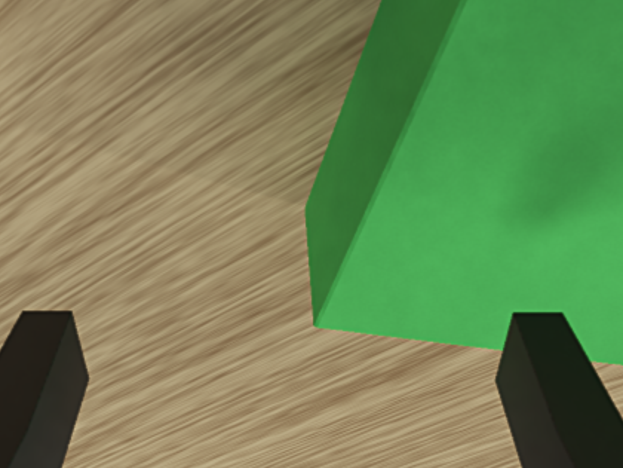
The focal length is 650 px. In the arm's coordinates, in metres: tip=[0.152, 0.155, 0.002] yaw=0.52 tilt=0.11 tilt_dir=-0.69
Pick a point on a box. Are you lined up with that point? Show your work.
Box: pixel (594, 60)
Where the gripper would land: (281, 113)
Offset right in the picture ≈ 0.057 m
Offset up in the picture ≈ 0.045 m
Picture right, in the arm's axes = (cos(yaw), sin(yaw)) = (cos(0.52), sin(0.52)) = (0.868, 0.497)
Picture up, in the arm's axes = (-sin(yaw), cos(yaw)) = (-0.497, 0.868)
Move = offset right · picture right + offset up · picture up = 0.057 · (0.868, 0.497) + 0.045 · (-0.497, 0.868) = (0.027, 0.067) m
New position = tip + move = (0.152, 0.155) + (0.027, 0.067) = (0.179, 0.222) m
Distance to move = √(0.027² + 0.067²) = 0.072 m
Lined up (within 0.02 m)? 0.072 ≥ 0.02, so no
